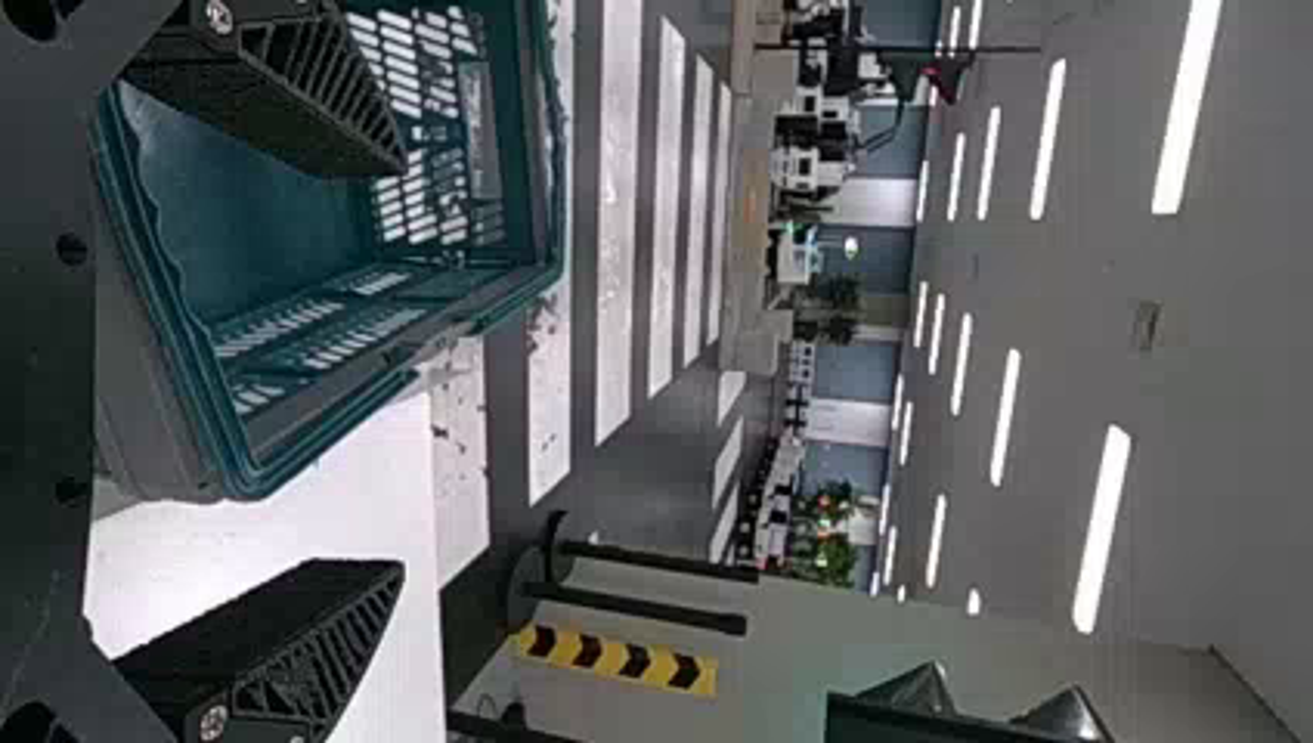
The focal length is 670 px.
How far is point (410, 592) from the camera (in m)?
0.606
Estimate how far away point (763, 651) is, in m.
2.609
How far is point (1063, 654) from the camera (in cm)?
261.9
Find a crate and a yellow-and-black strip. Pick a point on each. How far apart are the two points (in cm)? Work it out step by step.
Crate: at (289, 283), depth ≈ 43.5 cm
Yellow-and-black strip: at (639, 664), depth ≈ 249.5 cm
Offset across the image ≈ 117.2 cm
Depth offset = 249.5 − 43.5 = 206.0 cm
Total distance = √(offset across the image² + depth offset²) = √(117.2² + 206.0²) = 237.0 cm
